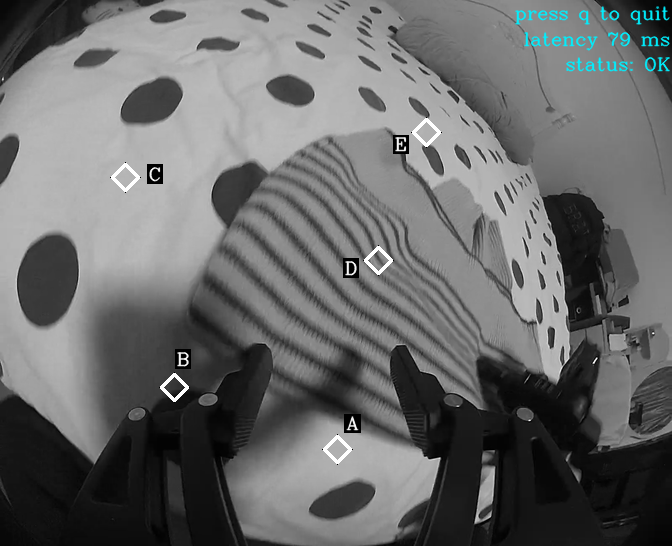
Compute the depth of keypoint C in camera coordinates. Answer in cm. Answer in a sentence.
It's roughly 13.4 cm from the lens.
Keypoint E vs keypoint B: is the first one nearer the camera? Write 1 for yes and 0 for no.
0
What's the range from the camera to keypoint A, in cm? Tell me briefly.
17.1 cm.
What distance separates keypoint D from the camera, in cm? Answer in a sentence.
Its depth is about 21.3 cm.
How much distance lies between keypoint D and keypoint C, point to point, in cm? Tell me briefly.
About 21.3 cm, straight-line.
